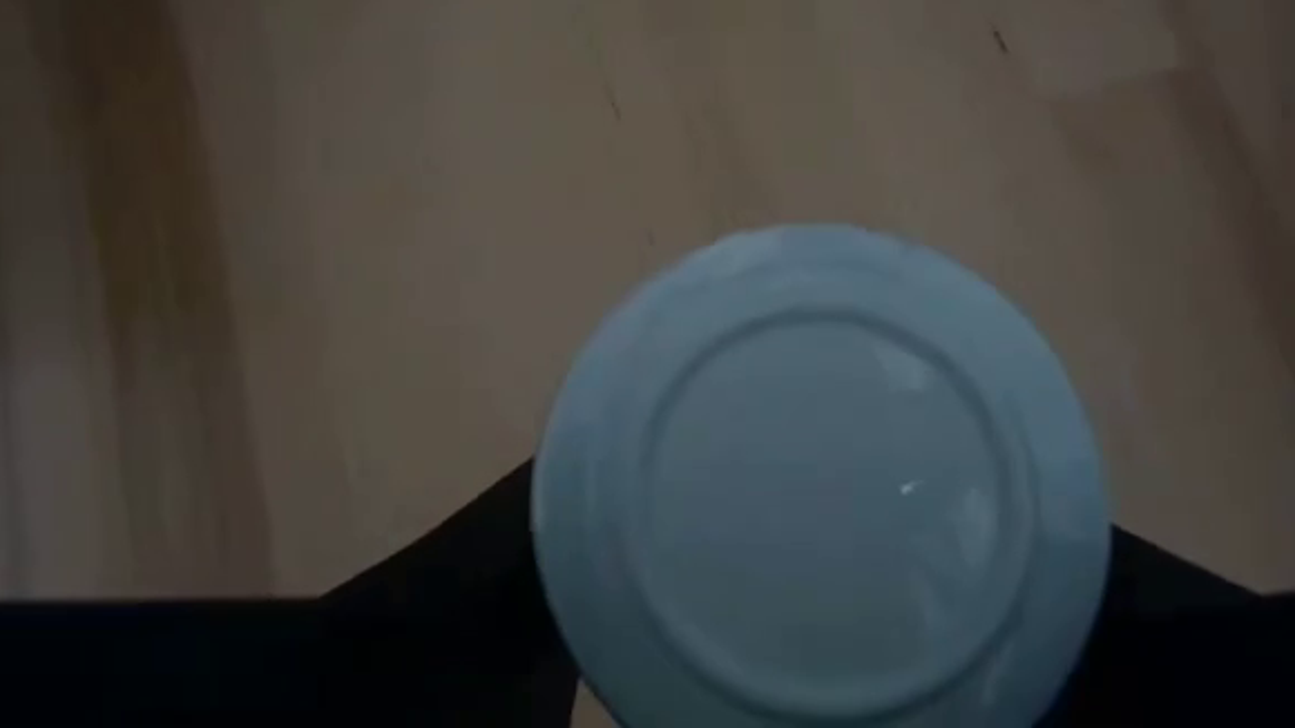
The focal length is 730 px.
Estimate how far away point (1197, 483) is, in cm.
16.5
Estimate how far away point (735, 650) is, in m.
0.05
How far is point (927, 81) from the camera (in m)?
0.18
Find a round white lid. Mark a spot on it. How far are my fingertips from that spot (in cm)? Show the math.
Where the fingertips would meet: pixel (746, 459), depth ≈ 11.0 cm
Round white lid: pixel (820, 503), depth ≈ 5.3 cm
Ahead = object depth − fingertip depth = 5.3 − 11.0 = -5.7 cm
Right of the fingertips ≈ 0.0 cm
Down from the fingertips ≈ -0.6 cm
Straight-line distance = √(ahead² + right² + down²) = √((-5.7)² + 0.0² + (-0.6)²) = 5.7 cm
